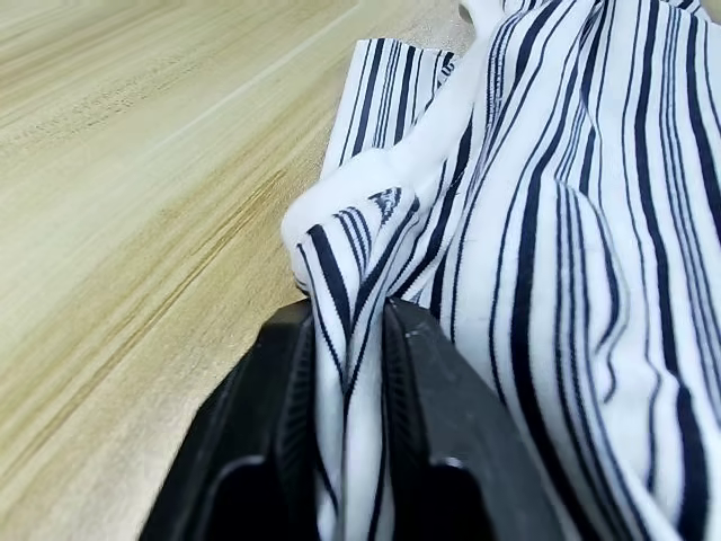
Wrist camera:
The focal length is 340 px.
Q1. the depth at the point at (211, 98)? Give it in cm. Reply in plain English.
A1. From the lens, the point at (211, 98) is about 16.1 cm away.

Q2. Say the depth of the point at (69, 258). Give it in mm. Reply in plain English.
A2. The point at (69, 258) appears at a camera distance of 107 mm.

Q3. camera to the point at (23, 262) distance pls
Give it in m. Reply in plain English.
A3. The point at (23, 262) lies at roughly 0.105 m from the camera.

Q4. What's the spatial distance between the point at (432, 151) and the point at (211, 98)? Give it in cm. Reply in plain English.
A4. The 3D distance between the point at (432, 151) and the point at (211, 98) comes to 10.9 cm.

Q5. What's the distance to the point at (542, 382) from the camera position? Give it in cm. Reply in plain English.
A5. Relative to the camera, the point at (542, 382) sits at a depth of 7.2 cm.

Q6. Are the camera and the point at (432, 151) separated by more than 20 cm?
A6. No

